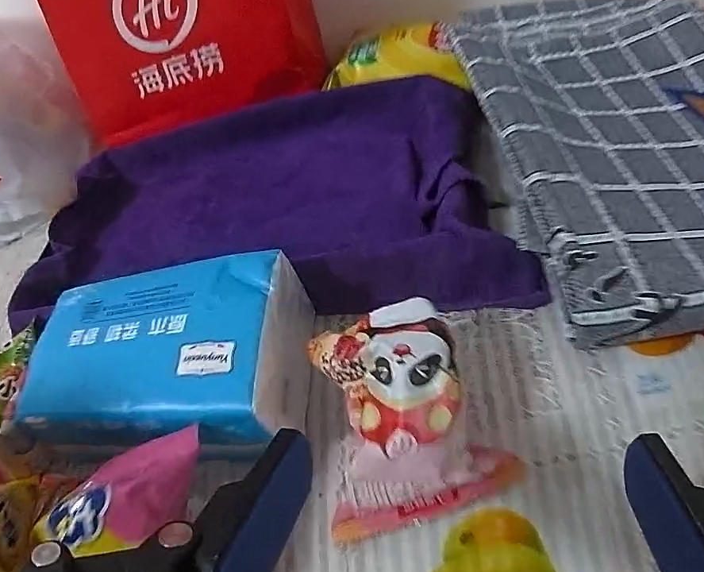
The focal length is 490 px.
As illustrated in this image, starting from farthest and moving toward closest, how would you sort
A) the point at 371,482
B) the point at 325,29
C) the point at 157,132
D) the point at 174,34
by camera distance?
the point at 325,29 > the point at 157,132 > the point at 174,34 > the point at 371,482

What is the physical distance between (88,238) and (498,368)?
354 mm

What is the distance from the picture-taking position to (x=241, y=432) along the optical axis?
0.627 ft

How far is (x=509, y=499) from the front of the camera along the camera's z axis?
178mm

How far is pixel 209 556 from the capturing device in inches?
2.81

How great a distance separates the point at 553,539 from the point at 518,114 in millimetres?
230

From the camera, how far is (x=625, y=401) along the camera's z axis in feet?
0.624

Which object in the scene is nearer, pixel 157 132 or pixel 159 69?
pixel 159 69

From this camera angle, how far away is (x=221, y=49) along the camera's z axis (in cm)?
36.8

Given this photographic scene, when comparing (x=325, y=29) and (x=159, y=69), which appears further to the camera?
(x=325, y=29)

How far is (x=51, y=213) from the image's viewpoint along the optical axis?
18.07 inches

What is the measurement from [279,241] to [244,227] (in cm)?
3.9

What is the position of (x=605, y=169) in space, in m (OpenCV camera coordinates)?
(0.144, -0.070, 0.251)

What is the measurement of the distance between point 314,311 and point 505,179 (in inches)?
6.23

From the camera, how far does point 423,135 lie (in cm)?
33.5

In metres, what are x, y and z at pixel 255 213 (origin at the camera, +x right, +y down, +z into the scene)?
(-0.071, -0.052, 0.348)

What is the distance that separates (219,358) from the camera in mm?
192

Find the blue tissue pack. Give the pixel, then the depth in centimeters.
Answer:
(164, 353), 20.1 centimeters
